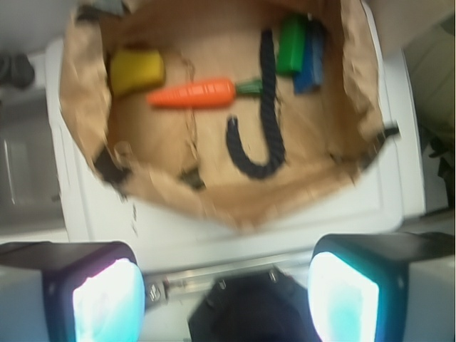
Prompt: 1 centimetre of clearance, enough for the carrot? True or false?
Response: false

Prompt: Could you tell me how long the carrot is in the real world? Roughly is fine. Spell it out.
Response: nine centimetres

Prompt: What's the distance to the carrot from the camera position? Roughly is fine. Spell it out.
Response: twenty-five centimetres

